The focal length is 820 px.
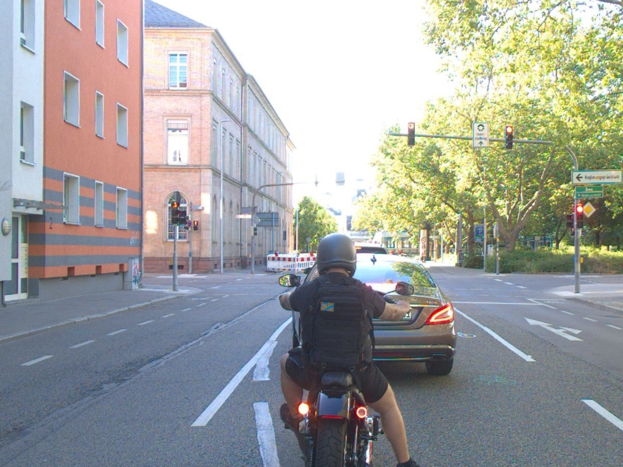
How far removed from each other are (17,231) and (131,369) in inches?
482

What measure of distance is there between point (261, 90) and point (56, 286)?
4422 centimetres

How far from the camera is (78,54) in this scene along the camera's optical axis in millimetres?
24965

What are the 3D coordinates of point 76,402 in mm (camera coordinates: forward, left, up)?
(8816, 2439, -1683)

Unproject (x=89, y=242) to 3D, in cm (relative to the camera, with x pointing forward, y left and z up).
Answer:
(2585, 675, -27)

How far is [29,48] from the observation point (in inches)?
867

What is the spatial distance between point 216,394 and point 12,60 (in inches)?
561

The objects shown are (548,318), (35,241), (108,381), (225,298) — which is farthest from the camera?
(225,298)

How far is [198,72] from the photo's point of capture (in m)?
49.0

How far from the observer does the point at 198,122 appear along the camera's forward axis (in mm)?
48964

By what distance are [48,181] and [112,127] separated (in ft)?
19.8

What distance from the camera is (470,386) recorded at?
9.26m

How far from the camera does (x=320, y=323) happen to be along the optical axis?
4.91 meters

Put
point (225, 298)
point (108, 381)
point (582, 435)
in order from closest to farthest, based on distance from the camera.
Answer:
point (582, 435) → point (108, 381) → point (225, 298)

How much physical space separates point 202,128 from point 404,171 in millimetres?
34086

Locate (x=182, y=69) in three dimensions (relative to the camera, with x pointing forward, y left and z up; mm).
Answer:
(49526, 7573, 9231)

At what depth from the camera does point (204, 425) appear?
7366 millimetres

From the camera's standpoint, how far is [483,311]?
2068cm

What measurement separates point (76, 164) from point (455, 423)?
64.7ft

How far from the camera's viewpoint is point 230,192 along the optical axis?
183ft

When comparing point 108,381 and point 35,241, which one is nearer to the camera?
point 108,381

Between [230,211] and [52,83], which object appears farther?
[230,211]

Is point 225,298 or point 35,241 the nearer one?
point 35,241
